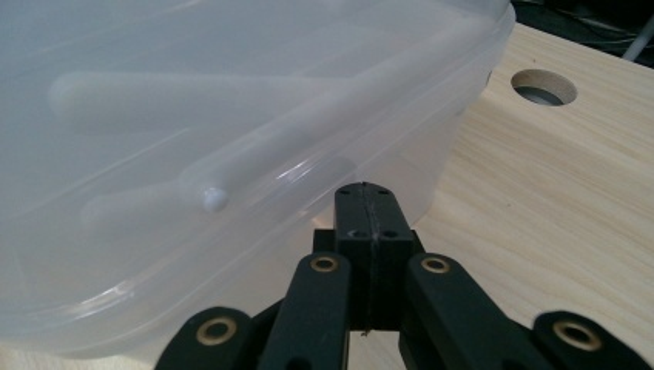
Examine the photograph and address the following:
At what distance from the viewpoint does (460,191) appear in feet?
0.696

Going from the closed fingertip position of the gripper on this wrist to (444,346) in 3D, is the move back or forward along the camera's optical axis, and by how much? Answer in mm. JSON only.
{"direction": "back", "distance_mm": 60}

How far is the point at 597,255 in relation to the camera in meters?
0.182

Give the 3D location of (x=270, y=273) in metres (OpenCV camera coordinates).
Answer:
(-0.030, 0.048, 0.180)

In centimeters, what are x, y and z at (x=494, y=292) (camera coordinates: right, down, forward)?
(8.7, 5.5, 17.2)

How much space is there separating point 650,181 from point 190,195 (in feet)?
0.946

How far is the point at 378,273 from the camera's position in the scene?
0.252ft

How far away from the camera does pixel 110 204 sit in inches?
8.04

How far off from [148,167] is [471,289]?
0.220 metres

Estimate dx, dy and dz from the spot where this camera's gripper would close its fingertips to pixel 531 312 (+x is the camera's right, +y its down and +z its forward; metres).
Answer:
(0.093, 0.057, 0.053)

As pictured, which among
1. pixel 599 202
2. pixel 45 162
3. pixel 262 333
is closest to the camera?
pixel 262 333

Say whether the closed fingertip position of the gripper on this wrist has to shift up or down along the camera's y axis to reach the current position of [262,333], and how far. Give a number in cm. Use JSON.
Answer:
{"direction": "down", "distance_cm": 2.0}

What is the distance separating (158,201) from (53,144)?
10.9 centimetres

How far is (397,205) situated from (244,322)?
5.1 cm

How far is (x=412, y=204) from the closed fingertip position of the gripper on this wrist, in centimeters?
10.3

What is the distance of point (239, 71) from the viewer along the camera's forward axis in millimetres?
273

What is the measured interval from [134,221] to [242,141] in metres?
0.083

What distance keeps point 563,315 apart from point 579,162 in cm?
21.3

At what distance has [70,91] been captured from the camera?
26.9 centimetres

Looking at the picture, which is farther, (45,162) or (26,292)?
(45,162)

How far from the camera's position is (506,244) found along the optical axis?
18.9cm

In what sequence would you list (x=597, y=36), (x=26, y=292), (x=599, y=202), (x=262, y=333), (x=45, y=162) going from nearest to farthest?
(x=262, y=333) → (x=26, y=292) → (x=599, y=202) → (x=45, y=162) → (x=597, y=36)

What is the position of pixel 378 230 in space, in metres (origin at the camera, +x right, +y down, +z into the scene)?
(0.012, 0.011, 0.080)

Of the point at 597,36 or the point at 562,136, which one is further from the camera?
the point at 597,36

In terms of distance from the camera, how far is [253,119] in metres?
0.243

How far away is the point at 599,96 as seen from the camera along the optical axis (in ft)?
0.863
